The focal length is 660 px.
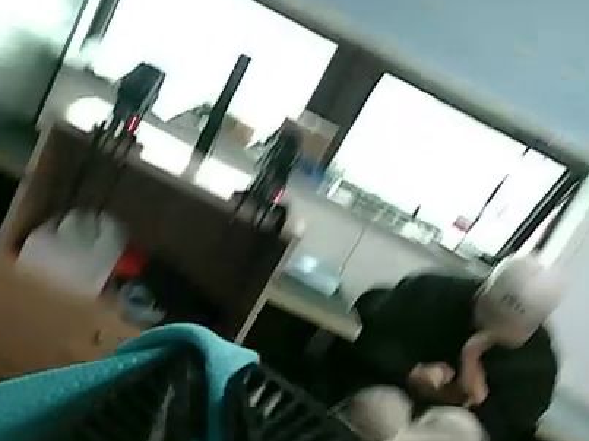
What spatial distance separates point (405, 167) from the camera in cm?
254.1

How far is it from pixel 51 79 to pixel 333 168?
107.2 cm

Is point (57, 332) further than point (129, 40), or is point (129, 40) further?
point (129, 40)

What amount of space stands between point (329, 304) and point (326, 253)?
0.490 meters

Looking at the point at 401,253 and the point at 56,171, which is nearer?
the point at 56,171

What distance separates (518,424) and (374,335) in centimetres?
47.1

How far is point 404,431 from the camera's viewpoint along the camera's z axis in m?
1.731

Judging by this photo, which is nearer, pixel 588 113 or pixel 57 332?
pixel 57 332

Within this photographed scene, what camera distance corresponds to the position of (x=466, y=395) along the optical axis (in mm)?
1882

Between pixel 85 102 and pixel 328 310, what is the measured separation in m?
1.226

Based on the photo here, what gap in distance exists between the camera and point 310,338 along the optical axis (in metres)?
2.163

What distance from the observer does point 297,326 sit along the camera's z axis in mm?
2166

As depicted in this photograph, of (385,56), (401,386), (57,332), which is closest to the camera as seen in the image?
(57,332)

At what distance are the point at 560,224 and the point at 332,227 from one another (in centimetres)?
83.0

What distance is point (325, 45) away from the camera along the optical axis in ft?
7.998

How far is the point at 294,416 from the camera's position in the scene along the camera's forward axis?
4.34 inches

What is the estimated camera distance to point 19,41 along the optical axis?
1.984 meters

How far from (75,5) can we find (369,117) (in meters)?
1.099

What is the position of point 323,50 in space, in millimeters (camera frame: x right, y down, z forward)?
(103, -610, 2440)

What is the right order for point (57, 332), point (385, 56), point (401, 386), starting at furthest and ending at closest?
point (385, 56)
point (401, 386)
point (57, 332)

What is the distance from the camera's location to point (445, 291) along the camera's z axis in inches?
78.64

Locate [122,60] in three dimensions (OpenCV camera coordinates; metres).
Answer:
(-0.640, -0.592, 2.455)

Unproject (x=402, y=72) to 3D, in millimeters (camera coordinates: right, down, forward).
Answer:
(377, -519, 2398)
